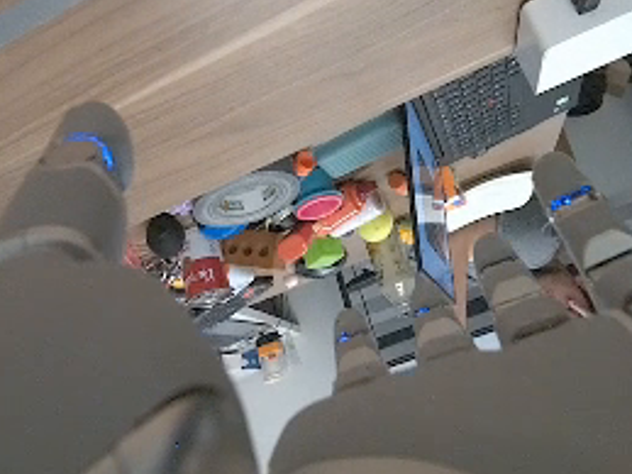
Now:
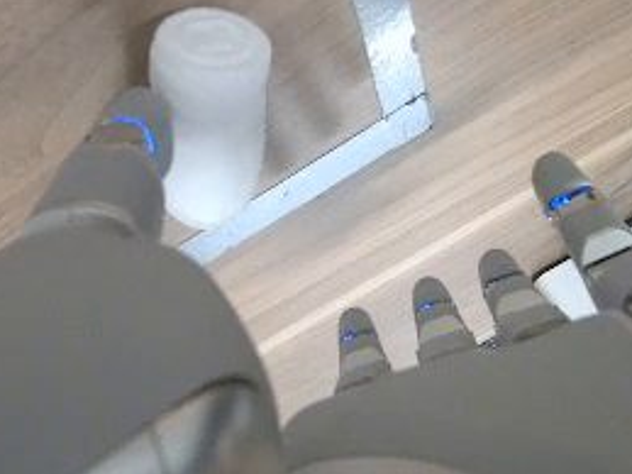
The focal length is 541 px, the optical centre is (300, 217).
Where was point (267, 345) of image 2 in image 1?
[283, 19]
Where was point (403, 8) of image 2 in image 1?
out of view
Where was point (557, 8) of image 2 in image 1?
out of view
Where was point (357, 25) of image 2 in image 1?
out of view
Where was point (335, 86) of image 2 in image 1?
out of view
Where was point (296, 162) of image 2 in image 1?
out of view
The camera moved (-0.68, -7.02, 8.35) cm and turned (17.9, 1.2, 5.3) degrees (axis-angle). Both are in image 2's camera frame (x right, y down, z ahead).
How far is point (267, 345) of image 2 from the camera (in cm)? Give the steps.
In image 1: (283, 19)
Lens distortion: small, but non-square pixels can throw off triangulation
Estimated depth: about 30.8 cm
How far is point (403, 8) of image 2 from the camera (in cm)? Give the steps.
In image 1: out of view, so can't triangulate
Estimated depth: about 18.2 cm
